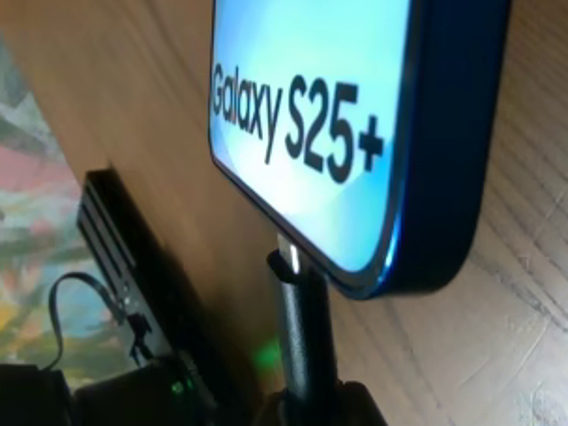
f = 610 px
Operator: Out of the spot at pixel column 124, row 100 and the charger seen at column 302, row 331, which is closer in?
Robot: The charger seen at column 302, row 331 is closest.
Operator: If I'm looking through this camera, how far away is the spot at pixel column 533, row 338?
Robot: Close to 21.9 cm.
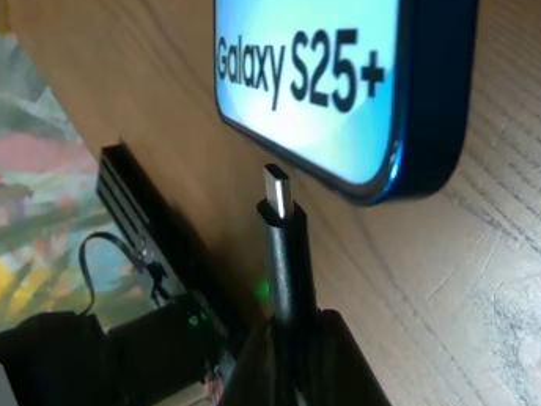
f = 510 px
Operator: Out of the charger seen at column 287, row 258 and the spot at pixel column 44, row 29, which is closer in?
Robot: The charger seen at column 287, row 258 is closest.
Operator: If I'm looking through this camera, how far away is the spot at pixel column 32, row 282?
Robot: Close to 111.9 cm.
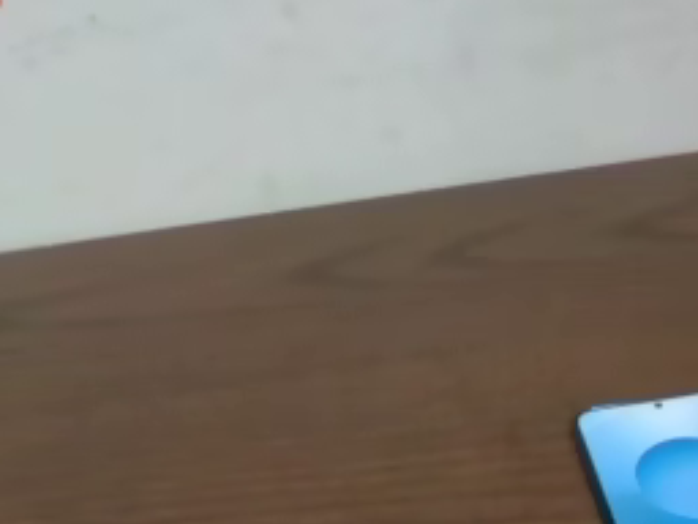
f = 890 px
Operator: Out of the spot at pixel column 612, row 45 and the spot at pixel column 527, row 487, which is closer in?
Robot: The spot at pixel column 527, row 487 is closest.
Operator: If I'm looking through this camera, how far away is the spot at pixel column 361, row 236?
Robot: Close to 58.1 cm.
